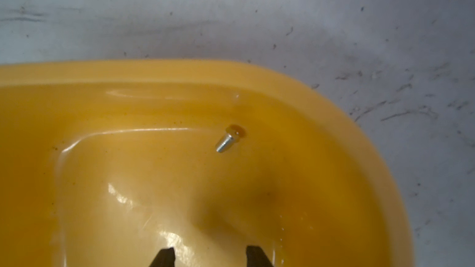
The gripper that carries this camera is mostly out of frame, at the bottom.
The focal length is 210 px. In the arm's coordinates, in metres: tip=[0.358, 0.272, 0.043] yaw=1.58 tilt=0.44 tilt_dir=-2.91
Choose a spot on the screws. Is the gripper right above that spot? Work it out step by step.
Screws: at (227, 141)
Going straight down, the gripper lands at: (213, 233)
Offset right in the image ≈ 0.007 m
Offset up in the image ≈ 0.050 m
Image right, in the arm's axes = (cos(yaw), sin(yaw)) = (cos(1.58), sin(1.58)) = (-0.009, 1.000)
Image up, in the arm's axes = (-sin(yaw), cos(yaw)) = (-1.000, -0.009)
Move = offset right × image right + offset up × image up = 0.007 × (-0.009, 1.000) + 0.050 × (-1.000, -0.009) = (-0.050, 0.007) m
Target = tip + move = (0.358, 0.272) + (-0.050, 0.007) = (0.308, 0.279) m
Length of the move = √((-0.050)² + 0.007²) = 0.050 m
Lined up (within 0.02 m)? 0.050 ≥ 0.02, so no
